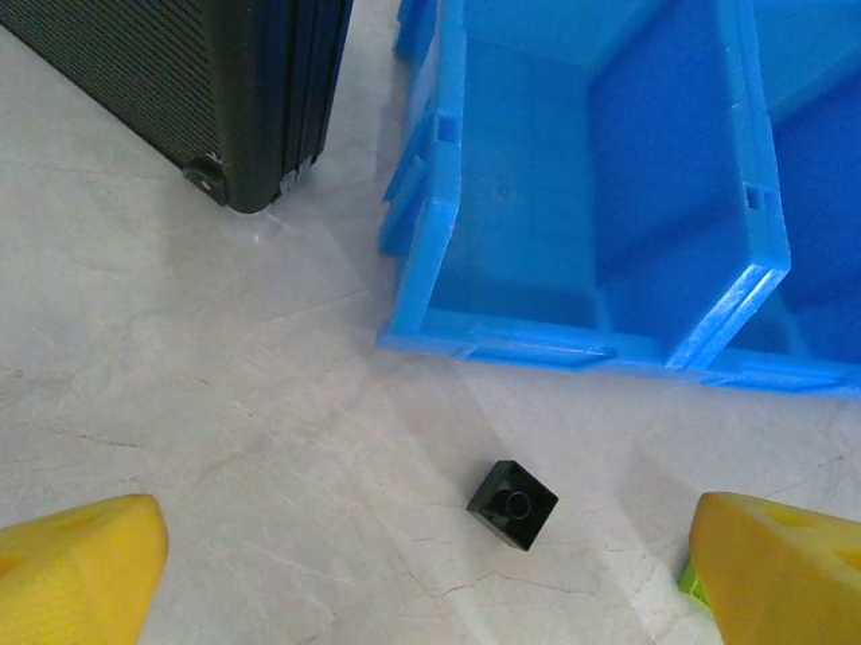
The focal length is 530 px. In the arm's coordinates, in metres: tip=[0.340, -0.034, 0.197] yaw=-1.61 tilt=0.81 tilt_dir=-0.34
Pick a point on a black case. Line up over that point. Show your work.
Black case: at (222, 81)
Where the gripper would land: (317, 503)
Offset right in the picture ≈ -0.049 m
Offset up in the picture ≈ 0.133 m
Picture right, in the arm's axes = (cos(yaw), sin(yaw)) = (cos(-1.61), sin(-1.61)) = (-0.039, -0.999)
Picture up, in the arm's axes = (-sin(yaw), cos(yaw)) = (0.999, -0.039)
Move = offset right * picture right + offset up * picture up = -0.049 * (-0.039, -0.999) + 0.133 * (0.999, -0.039) = (0.135, 0.044) m
Target = tip + move = (0.340, -0.034) + (0.135, 0.044) = (0.475, 0.010) m
Length of the move = sqrt(0.135^2 + 0.044^2) = 0.142 m
Lined up before moving (within 0.02 m)? 0.142 >= 0.02, so no
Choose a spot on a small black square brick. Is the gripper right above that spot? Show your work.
Small black square brick: at (513, 503)
Where the gripper would land: (317, 503)
Offset right in the picture ≈ 0.093 m
Offset up in the picture ≈ -0.001 m
Picture right, in the arm's axes = (cos(yaw), sin(yaw)) = (cos(-1.61), sin(-1.61)) = (-0.039, -0.999)
Picture up, in the arm's axes = (-sin(yaw), cos(yaw)) = (0.999, -0.039)
Move = offset right * picture right + offset up * picture up = 0.093 * (-0.039, -0.999) + (-0.001) * (0.999, -0.039) = (-0.005, -0.093) m
Target = tip + move = (0.340, -0.034) + (-0.005, -0.093) = (0.335, -0.127) m
Length of the move = sqrt((-0.005)^2 + (-0.093)^2) = 0.093 m
Lined up (within 0.02 m)? 0.093 >= 0.02, so no
